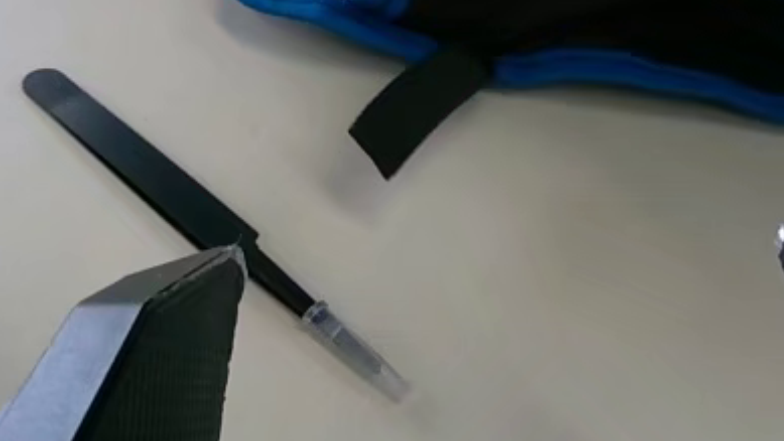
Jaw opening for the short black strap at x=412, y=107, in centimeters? Around 1.6 centimeters.
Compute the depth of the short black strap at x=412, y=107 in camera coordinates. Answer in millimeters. Around 193 millimeters.
